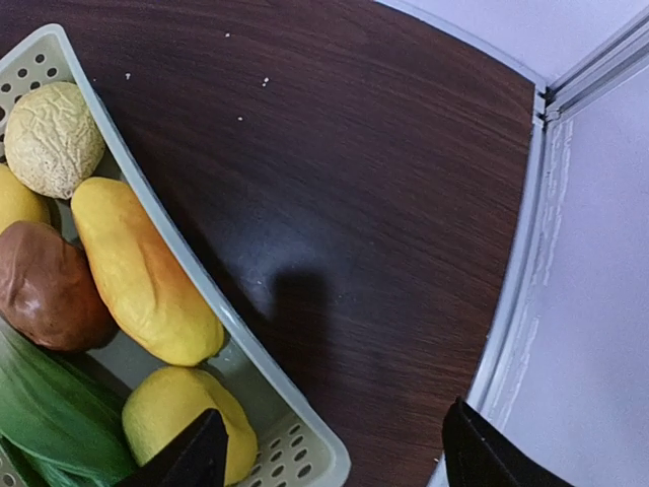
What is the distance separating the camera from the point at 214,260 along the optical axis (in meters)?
0.206

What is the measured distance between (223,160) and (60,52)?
0.444 ft

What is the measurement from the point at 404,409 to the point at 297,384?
0.241ft

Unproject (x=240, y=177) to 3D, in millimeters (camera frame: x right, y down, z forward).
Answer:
(-58, -42, 217)

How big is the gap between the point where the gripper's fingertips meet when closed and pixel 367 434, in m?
0.133

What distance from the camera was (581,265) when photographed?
0.743 ft

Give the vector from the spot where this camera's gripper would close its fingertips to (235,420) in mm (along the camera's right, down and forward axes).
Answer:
(-48, 33, 57)

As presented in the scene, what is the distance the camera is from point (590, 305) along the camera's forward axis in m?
0.202

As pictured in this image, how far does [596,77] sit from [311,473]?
37.8 cm

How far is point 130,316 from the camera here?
14.0 cm

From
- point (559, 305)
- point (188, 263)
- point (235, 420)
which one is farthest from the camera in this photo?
point (559, 305)

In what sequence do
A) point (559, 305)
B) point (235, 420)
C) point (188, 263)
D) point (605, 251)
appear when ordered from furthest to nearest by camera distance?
1. point (559, 305)
2. point (605, 251)
3. point (235, 420)
4. point (188, 263)

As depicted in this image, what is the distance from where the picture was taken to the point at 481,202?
238 mm

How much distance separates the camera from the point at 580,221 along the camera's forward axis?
0.243 m

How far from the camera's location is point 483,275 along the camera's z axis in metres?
0.229

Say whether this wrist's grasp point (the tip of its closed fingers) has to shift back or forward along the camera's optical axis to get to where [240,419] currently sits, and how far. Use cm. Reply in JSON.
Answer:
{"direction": "forward", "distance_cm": 6.1}

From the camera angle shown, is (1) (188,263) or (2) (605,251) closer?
(1) (188,263)

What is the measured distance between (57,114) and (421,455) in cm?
31.4

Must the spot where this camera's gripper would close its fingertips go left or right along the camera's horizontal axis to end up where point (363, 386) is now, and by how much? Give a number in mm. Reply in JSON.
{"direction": "right", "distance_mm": 20}

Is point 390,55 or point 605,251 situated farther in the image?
point 390,55

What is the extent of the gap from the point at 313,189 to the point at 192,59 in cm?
14.3

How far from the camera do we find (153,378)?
0.475 feet

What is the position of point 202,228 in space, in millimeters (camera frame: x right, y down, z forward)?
(-81, -8, 208)

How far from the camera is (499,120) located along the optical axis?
254mm

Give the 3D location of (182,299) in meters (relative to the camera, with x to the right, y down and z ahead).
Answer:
(-0.069, 0.027, 0.150)

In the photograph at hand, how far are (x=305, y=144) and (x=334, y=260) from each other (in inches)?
3.14

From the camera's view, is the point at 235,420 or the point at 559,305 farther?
the point at 559,305
